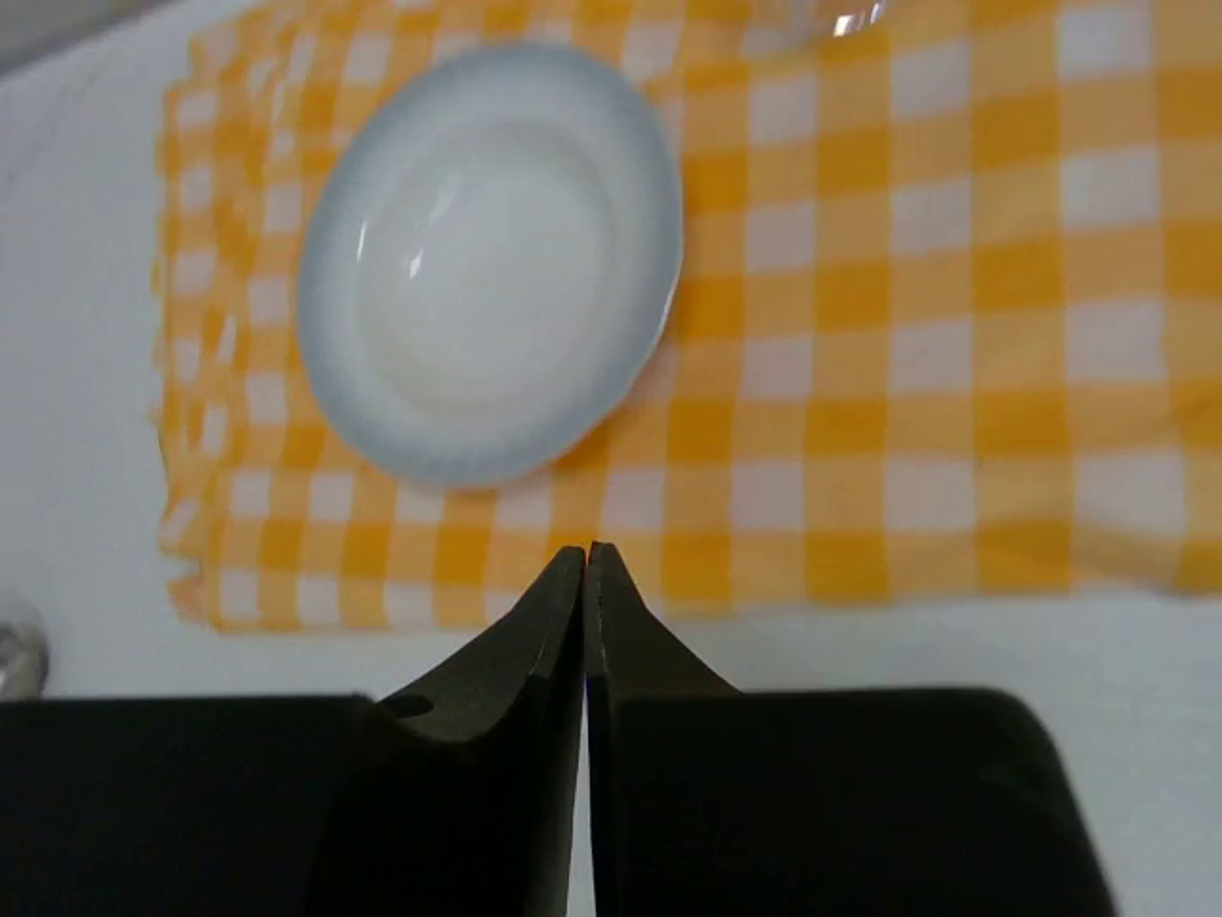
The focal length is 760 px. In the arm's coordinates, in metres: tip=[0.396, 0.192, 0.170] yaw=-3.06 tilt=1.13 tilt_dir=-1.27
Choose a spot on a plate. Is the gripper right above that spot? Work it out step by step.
Plate: at (493, 247)
Where the gripper would land: (749, 586)
Offset right in the image ≈ -0.104 m
Offset up in the image ≈ 0.148 m
Image right, in the arm's axes = (cos(yaw), sin(yaw)) = (cos(-3.06), sin(-3.06)) = (-0.997, -0.082)
Image up, in the arm's axes = (-sin(yaw), cos(yaw)) = (0.082, -0.997)
Move = offset right × image right + offset up × image up = -0.104 × (-0.997, -0.082) + 0.148 × (0.082, -0.997) = (0.116, -0.139) m
Goal = tip + move = (0.396, 0.192) + (0.116, -0.139) = (0.512, 0.053) m
Distance to move = √(0.116² + (-0.139)²) = 0.181 m
Lined up (within 0.02 m)? 0.181 ≥ 0.02, so no
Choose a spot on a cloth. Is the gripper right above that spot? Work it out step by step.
Cloth: at (930, 377)
Where the gripper would land: (749, 586)
Offset right in the image ≈ 0.064 m
Offset up in the image ≈ 0.065 m
Image right, in the arm's axes = (cos(yaw), sin(yaw)) = (cos(-3.06), sin(-3.06)) = (-0.997, -0.082)
Image up, in the arm's axes = (-sin(yaw), cos(yaw)) = (0.082, -0.997)
Move = offset right × image right + offset up × image up = 0.064 × (-0.997, -0.082) + 0.065 × (0.082, -0.997) = (-0.058, -0.070) m
Goal = tip + move = (0.396, 0.192) + (-0.058, -0.070) = (0.338, 0.122) m
Distance to move = √((-0.058)² + (-0.070)²) = 0.091 m
Lined up (within 0.02 m)? 0.091 ≥ 0.02, so no
